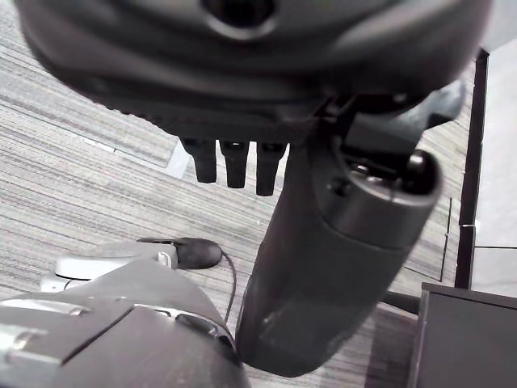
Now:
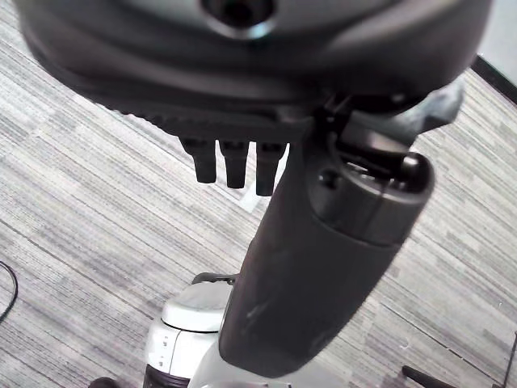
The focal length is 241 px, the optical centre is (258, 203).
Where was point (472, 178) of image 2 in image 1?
out of view
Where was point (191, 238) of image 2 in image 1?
moved
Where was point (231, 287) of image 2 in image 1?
moved
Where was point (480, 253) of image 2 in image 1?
out of view
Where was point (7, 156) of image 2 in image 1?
hidden
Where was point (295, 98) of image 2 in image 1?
on the gripper
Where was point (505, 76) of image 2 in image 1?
out of view
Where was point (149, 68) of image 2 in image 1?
on the gripper
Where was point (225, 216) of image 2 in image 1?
moved
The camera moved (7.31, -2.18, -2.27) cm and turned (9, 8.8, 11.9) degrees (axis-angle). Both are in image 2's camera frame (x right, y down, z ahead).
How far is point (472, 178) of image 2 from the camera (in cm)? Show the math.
Same point in image 1: out of view, so can't triangulate
Depth ~ 56.3 cm
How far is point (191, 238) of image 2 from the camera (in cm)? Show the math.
Same point in image 1: it moved, so can't triangulate
Depth ~ 6.4 cm
